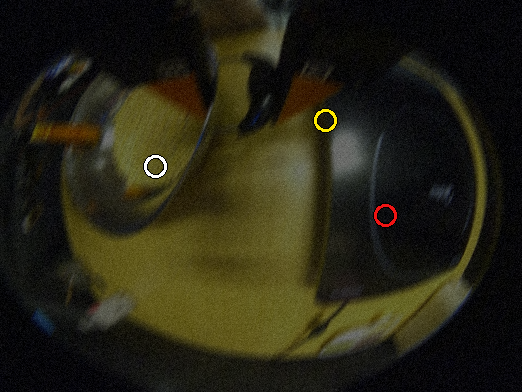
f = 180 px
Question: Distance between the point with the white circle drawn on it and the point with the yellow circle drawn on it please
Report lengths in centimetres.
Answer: 19.3 centimetres

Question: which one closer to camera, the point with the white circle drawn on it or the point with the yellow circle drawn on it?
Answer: the point with the yellow circle drawn on it

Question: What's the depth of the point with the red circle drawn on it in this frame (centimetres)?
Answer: 12.3 centimetres

